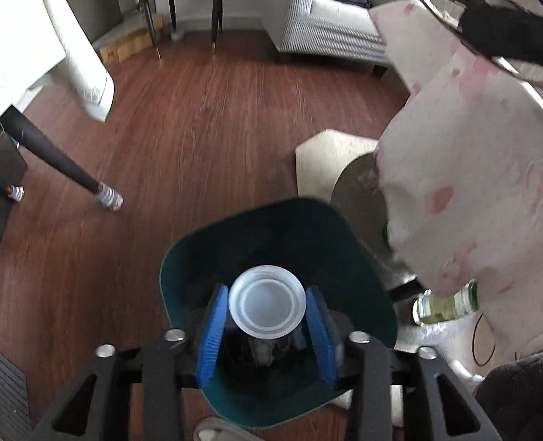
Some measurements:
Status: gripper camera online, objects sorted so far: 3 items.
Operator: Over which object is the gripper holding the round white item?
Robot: Over the dark green bin
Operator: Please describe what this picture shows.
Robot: A gripper with blue fingers holds a round white object above an open dark green bin on a reddish-brown wooden floor, with a pink-patterned white cloth hanging at the right.
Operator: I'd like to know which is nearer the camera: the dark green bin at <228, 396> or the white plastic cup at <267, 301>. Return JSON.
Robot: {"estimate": "white plastic cup"}
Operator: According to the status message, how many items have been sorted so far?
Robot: The status message reports that 3 items have been sorted so far.
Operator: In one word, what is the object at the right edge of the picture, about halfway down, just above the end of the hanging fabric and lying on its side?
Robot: Bottle
